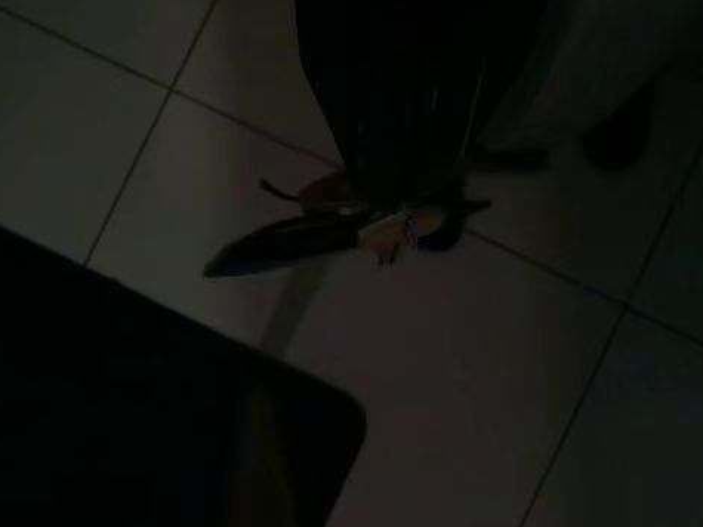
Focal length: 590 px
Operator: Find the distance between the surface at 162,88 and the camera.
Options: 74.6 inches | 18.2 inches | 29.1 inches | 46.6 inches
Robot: 29.1 inches
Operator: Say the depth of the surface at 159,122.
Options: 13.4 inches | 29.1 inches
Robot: 29.1 inches
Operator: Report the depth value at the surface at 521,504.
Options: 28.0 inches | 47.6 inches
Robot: 28.0 inches
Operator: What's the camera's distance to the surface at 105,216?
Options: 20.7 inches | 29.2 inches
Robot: 29.2 inches
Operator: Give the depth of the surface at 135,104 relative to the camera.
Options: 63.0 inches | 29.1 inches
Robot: 29.1 inches
